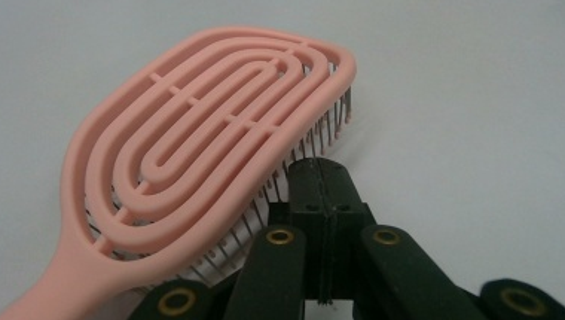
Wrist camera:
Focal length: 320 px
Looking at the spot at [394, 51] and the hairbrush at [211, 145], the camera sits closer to the hairbrush at [211, 145].
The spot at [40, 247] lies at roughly 11.8 centimeters from the camera.
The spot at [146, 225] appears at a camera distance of 8.3 centimeters.
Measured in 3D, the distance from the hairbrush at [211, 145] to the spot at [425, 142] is 10.2 centimeters.
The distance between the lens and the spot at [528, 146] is 14.6 centimeters.
